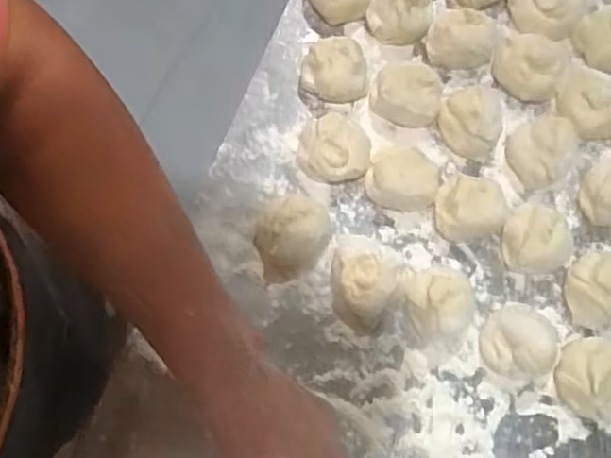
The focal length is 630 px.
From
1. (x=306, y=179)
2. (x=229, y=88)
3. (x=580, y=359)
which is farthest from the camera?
(x=229, y=88)

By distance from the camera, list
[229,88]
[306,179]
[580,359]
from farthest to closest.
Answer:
[229,88]
[306,179]
[580,359]

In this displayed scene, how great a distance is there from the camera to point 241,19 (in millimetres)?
1435

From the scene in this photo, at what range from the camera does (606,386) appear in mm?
450

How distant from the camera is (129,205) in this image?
32.4cm

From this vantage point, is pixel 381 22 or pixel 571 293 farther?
pixel 381 22

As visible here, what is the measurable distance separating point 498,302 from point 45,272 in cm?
35.2

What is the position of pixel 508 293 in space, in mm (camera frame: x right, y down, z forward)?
(158, 50, 495)

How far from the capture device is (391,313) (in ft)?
1.601

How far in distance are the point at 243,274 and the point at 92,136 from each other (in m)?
0.202

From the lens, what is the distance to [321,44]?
0.511 m

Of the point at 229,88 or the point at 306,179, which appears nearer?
the point at 306,179

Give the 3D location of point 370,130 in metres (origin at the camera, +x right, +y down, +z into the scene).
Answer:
(0.054, -0.081, 0.525)

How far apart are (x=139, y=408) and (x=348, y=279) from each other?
182 millimetres

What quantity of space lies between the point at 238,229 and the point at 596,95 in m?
0.303

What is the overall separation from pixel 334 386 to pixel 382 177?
16.3 centimetres

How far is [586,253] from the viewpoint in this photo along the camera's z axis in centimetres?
49.7

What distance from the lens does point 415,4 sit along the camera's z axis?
518 mm

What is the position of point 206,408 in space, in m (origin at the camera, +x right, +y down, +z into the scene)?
(-0.056, 0.101, 0.353)

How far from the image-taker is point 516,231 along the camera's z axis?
1.587 ft

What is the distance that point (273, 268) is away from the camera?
0.489 m

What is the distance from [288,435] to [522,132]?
12.31 inches

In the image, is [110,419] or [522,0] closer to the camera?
[110,419]
